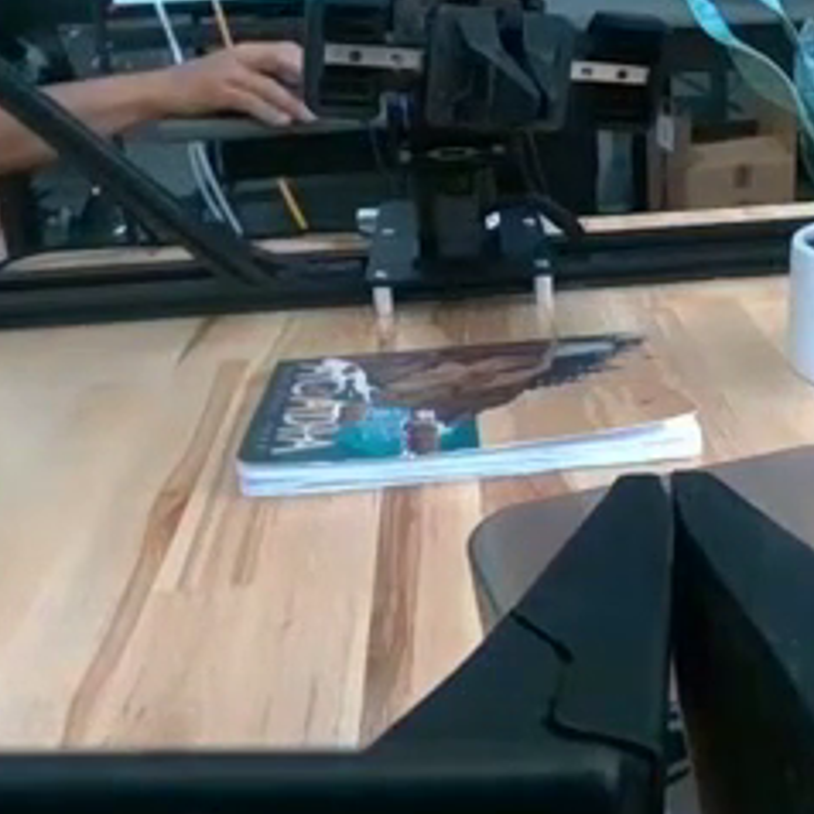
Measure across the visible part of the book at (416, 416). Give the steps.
Physical span ≈ 21.7 cm
Edges: (248, 431), (678, 395)
Apparent span = √((678 - 248)² + (431 - 395)²) = 432 px
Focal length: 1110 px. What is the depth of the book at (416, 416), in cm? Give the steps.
Distance from the camera = focal length · physical span / apparent span = 1110 · 21.7 / 432 = 55.8 cm
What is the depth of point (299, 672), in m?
0.384
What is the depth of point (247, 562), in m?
0.450
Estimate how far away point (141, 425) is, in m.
0.575
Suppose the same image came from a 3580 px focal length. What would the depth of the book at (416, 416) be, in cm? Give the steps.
Distance from the camera = focal length · physical span / apparent span = 3580 · 21.7 / 432 = 179.8 cm
